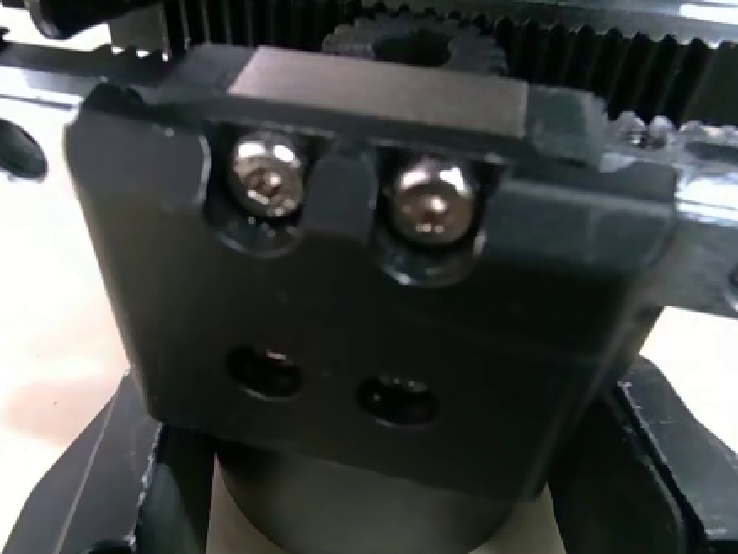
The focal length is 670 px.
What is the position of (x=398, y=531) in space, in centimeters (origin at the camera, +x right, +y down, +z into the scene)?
(0.3, 2.7, 7.0)

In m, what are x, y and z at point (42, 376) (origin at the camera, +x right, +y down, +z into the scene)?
(-0.051, 0.016, 0.100)

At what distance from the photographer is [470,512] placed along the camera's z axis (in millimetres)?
70

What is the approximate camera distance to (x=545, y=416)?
5.1 cm

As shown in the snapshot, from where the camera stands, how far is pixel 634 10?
6.4cm

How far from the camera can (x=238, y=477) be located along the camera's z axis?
2.98 inches

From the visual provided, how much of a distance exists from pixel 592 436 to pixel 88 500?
0.05m

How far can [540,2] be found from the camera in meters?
0.06

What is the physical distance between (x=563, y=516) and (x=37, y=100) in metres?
0.07

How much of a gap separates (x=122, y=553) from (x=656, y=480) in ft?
0.16

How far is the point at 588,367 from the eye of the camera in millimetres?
49

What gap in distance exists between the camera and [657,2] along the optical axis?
0.07 metres

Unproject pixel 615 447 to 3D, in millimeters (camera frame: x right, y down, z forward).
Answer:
(25, 17, 67)

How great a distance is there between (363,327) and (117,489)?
0.097ft

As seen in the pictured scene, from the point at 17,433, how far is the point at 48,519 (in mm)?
42

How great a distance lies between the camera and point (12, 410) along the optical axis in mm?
95

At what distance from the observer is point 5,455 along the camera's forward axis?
0.09m
